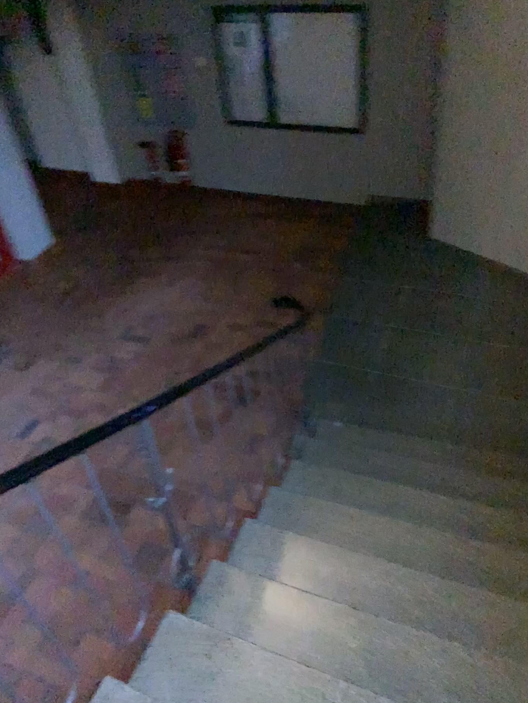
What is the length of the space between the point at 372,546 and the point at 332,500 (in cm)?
39

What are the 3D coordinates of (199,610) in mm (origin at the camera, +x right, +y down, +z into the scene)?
(-219, 884, 2103)

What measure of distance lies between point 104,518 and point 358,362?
213 cm

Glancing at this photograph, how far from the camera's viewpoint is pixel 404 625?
7.03 ft

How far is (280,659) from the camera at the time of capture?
1.89 metres

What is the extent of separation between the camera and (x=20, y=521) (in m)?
4.09

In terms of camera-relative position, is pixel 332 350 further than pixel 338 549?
Yes

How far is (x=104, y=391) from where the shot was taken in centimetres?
497

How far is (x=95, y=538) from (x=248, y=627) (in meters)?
2.17

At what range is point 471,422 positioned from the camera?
3.99 metres

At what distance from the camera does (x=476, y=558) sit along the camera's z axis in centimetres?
258

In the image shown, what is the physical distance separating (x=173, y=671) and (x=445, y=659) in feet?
2.87

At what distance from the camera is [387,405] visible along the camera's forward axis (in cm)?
423

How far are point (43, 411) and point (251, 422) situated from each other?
1659 mm

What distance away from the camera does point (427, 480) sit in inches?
128

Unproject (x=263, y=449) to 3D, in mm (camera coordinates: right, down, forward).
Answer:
(-5, 685, 4327)

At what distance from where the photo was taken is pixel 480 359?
15.1ft

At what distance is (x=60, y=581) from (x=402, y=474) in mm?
2115

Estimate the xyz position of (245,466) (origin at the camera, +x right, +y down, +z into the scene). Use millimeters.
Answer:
(-124, 787, 4222)
